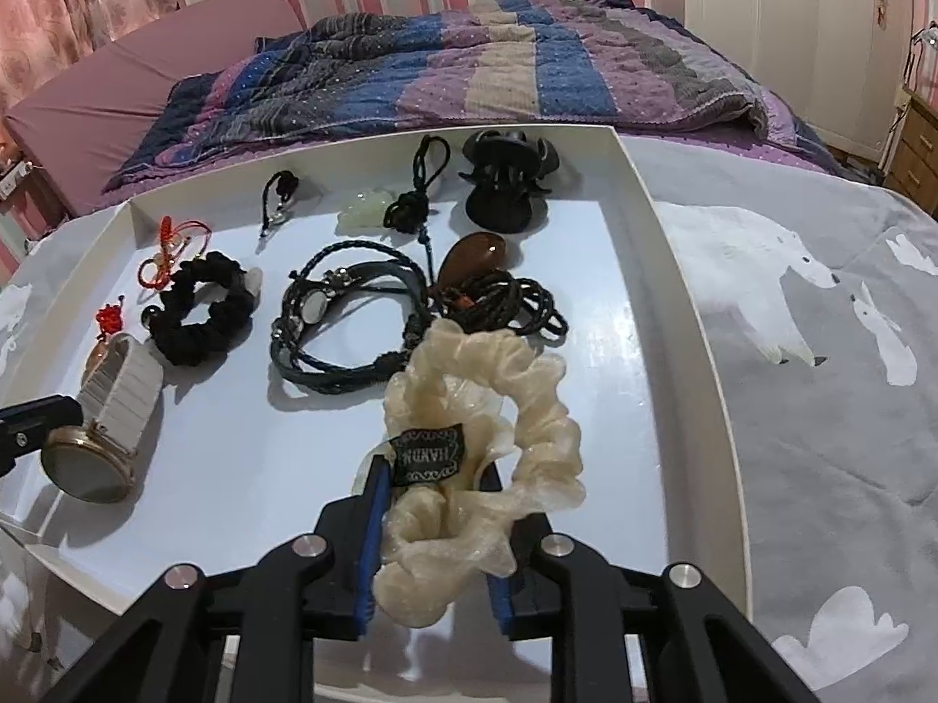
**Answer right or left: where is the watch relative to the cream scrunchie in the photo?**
left

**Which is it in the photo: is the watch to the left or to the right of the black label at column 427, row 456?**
left

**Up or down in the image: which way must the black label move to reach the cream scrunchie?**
down

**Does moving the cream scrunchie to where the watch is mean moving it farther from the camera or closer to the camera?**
farther

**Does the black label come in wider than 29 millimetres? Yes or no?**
no

